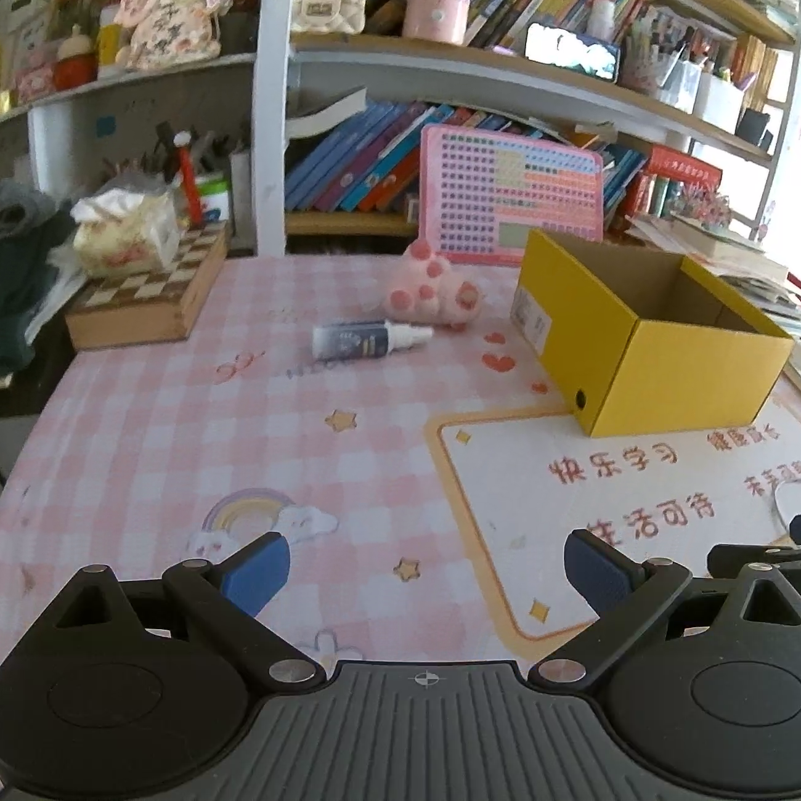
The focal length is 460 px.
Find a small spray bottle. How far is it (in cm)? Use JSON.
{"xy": [340, 340], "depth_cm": 40.8}
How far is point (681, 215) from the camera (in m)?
0.749
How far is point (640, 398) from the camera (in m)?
0.364
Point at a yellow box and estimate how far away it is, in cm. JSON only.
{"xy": [644, 343], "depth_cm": 32.2}
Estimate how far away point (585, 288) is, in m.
0.375
